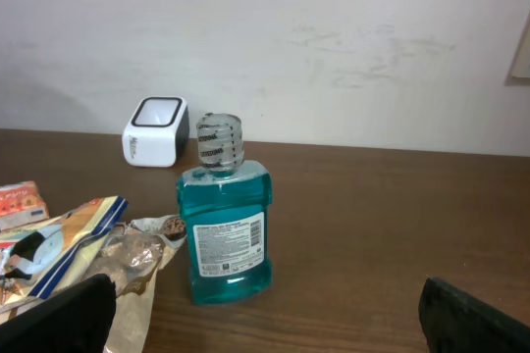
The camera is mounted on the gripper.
Operator: Of the small orange packet seen at (19, 206) and the blue mouthwash bottle seen at (224, 187), is the small orange packet seen at (19, 206) the one that isn't nearer the camera?
Robot: yes
Operator: A person stands in front of the camera, facing it. Which of their hands, left or right, is farther from the small orange packet seen at (19, 206)?
Robot: left
Operator: To crop away whatever lies beyond the small orange packet seen at (19, 206), on the side opposite the blue mouthwash bottle seen at (224, 187), which edge of the image would you trim, left or right?
Robot: left
